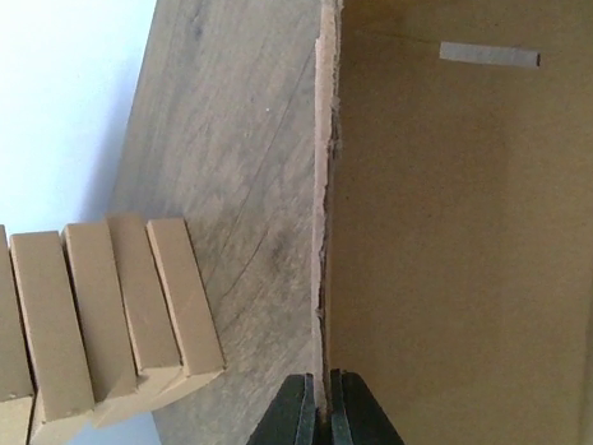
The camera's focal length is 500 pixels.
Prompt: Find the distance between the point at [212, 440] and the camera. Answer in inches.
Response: 17.1 inches

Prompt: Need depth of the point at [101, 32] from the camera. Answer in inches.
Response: 19.2 inches

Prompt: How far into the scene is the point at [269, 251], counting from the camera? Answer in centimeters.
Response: 33.1 centimeters

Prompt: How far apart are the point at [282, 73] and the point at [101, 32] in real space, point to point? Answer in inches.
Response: 10.8 inches

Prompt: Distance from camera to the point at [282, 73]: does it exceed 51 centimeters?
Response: no

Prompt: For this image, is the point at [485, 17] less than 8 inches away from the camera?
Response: yes

